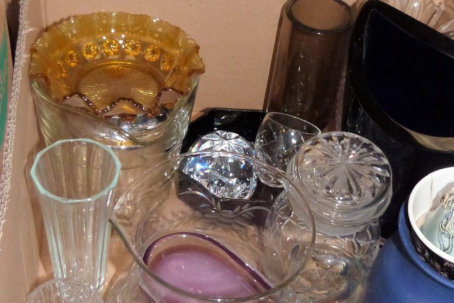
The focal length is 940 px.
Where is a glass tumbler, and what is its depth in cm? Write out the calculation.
Position in the image: (77, 205)
Edges: (73, 140), (82, 279)
Size in the image = sqrt((82 - 73)**2 + (279 - 140)**2) = 139 px
Real size ~ 12.5 cm
Depth = focal length * real size / size in the image = 940 * 12.5 / 139 = 84.5 cm
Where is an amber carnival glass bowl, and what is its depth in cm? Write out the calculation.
Position in the image: (115, 65)
Edges: (31, 59), (203, 68)
Size in the image = sqrt((203 - 31)**2 + (68 - 59)**2) = 172 px
Real size ~ 17.6 cm
Depth = focal length * real size / size in the image = 940 * 17.6 / 172 = 96.2 cm
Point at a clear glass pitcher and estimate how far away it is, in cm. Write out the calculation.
Position in the image: (219, 280)
Edges: (108, 298), (356, 259)
Size in the image = sqrt((356 - 108)**2 + (298 - 259)**2) = 251 px
Real size ~ 21.5 cm
Depth = focal length * real size / size in the image = 940 * 21.5 / 251 = 80.5 cm
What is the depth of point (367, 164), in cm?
89.6
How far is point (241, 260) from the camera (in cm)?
83.0
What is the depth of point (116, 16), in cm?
96.6
